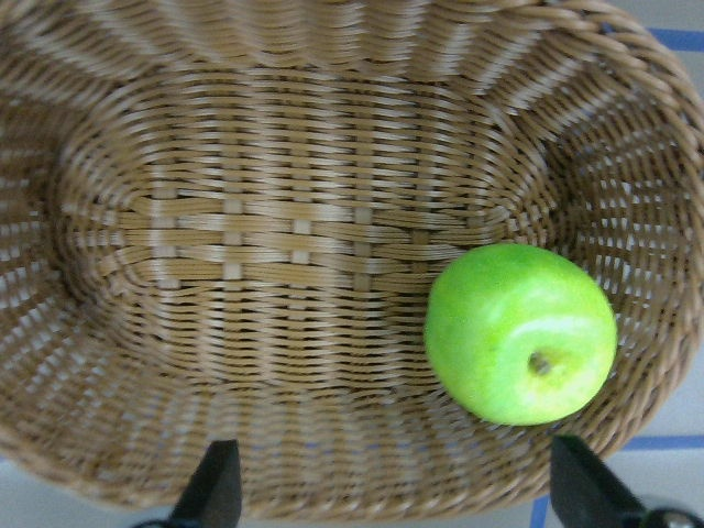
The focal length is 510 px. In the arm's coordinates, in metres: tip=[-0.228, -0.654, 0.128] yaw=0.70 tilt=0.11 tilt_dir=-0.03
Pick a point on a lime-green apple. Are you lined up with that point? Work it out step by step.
Lime-green apple: at (521, 332)
Where the gripper would land: (357, 329)
Gap right in the image: about 0.062 m
Gap up in the image: about 0.019 m
Image right, in the arm's axes = (cos(yaw), sin(yaw)) = (cos(0.70), sin(0.70)) = (0.765, 0.644)
Image up, in the arm's axes = (-sin(yaw), cos(yaw)) = (-0.644, 0.765)
Move = gap right * image right + gap up * image up = 0.062 * (0.765, 0.644) + 0.019 * (-0.644, 0.765) = (0.035, 0.054) m
Goal = tip + move = (-0.228, -0.654) + (0.035, 0.054) = (-0.193, -0.600) m
Length of the move = sqrt(0.035^2 + 0.054^2) = 0.064 m
Lined up (within 0.02 m)? 0.064 >= 0.02, so no
